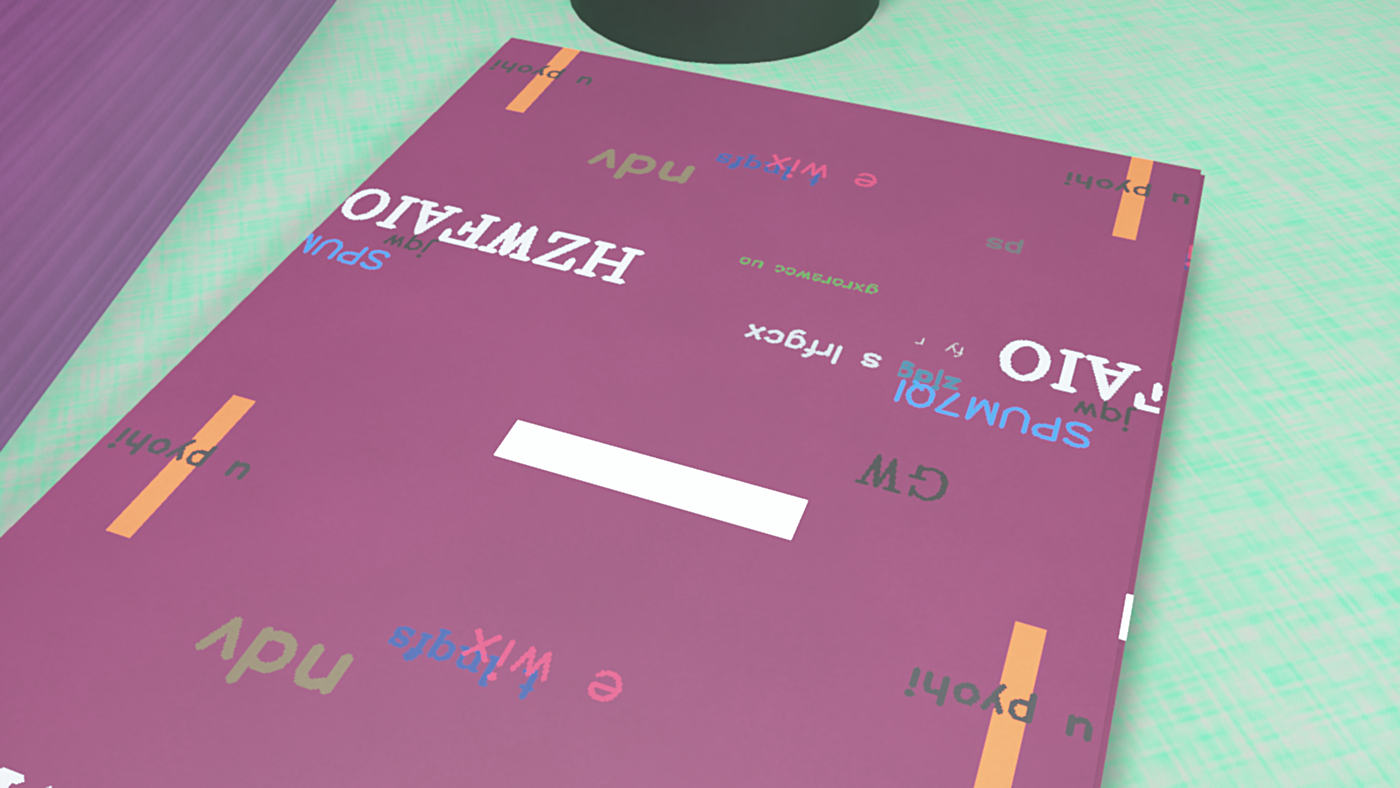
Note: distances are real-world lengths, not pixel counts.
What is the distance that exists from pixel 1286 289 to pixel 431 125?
0.18m

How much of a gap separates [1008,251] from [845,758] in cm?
11.3

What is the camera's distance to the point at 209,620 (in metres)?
0.18

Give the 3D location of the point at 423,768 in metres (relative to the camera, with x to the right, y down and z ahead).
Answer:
(-0.034, 0.046, 0.161)

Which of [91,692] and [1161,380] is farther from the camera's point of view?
[1161,380]

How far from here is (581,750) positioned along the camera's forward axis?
6.41 inches

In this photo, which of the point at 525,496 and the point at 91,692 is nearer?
the point at 91,692

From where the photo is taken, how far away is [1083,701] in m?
0.17

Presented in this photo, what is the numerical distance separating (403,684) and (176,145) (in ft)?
0.54

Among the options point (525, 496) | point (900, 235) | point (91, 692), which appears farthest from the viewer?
point (900, 235)

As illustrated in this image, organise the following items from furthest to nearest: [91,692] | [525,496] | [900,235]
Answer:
[900,235]
[525,496]
[91,692]

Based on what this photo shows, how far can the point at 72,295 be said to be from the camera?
0.819 ft

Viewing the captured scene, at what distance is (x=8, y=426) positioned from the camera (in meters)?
0.23

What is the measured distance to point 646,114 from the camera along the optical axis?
27.5 cm

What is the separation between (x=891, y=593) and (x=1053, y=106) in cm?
18.2

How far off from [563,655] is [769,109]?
144 millimetres

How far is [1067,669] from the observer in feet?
0.56

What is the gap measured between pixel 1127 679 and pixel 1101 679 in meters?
0.03

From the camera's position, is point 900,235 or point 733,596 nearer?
point 733,596

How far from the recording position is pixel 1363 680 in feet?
0.65

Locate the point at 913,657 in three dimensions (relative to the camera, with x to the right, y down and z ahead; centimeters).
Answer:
(2.8, 3.5, 17.3)

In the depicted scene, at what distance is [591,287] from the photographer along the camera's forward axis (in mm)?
231

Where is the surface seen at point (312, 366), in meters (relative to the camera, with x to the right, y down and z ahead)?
(-0.064, -0.005, 0.216)
